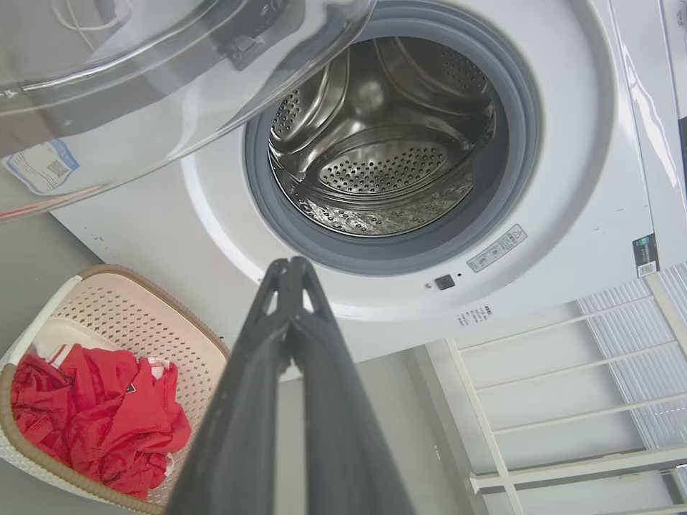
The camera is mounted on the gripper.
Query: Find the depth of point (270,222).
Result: The depth is 50.0 cm.
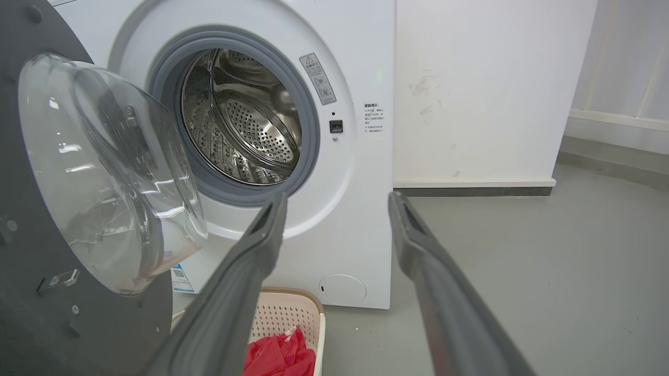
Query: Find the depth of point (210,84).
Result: The depth is 82.9 cm.
